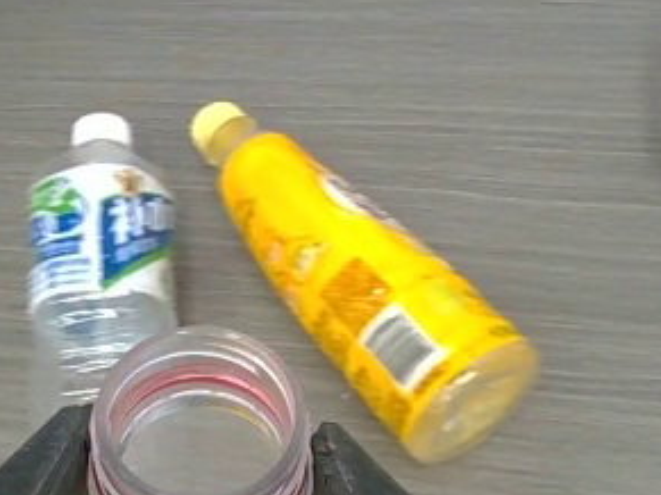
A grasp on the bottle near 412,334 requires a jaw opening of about 6.0 cm.
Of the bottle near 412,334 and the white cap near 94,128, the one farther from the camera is the white cap.
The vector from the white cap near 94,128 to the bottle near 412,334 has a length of 20.4 cm.
